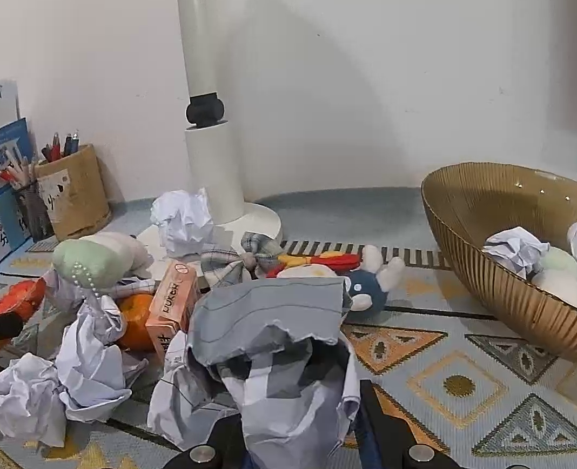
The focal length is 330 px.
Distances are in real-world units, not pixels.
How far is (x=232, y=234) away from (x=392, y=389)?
203 mm

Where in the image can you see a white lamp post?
[203,84]

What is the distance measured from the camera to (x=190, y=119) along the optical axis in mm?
295

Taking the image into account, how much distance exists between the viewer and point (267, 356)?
96 millimetres

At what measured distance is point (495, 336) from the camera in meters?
0.18

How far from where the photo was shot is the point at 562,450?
0.10 m

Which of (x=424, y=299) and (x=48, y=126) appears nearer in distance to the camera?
(x=424, y=299)

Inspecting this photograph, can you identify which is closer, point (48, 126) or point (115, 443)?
point (115, 443)

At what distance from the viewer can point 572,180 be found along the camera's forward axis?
26.2cm

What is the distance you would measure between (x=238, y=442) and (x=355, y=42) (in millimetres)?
342

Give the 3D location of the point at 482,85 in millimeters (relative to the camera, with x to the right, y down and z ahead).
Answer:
(191, -165, 275)

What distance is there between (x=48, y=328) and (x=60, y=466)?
0.487 feet

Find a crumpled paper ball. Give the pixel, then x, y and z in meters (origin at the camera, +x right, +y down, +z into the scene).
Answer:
(271, 354), at (-0.005, 0.036, 0.096)

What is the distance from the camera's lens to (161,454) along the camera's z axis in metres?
0.13

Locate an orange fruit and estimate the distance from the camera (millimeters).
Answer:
[136,328], 189 millimeters

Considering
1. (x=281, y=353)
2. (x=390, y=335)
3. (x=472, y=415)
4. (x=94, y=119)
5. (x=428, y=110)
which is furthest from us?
(x=94, y=119)

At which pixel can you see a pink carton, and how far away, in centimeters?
(172, 309), 18.0 centimeters

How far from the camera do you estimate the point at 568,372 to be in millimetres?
143

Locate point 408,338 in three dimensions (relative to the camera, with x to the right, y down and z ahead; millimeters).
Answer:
(76, 64, 192)

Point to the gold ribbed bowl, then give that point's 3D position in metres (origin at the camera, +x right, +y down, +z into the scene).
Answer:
[492, 246], at (0.144, 0.002, 0.204)

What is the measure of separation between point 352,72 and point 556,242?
0.27 m

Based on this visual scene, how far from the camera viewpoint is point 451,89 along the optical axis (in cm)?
28.8
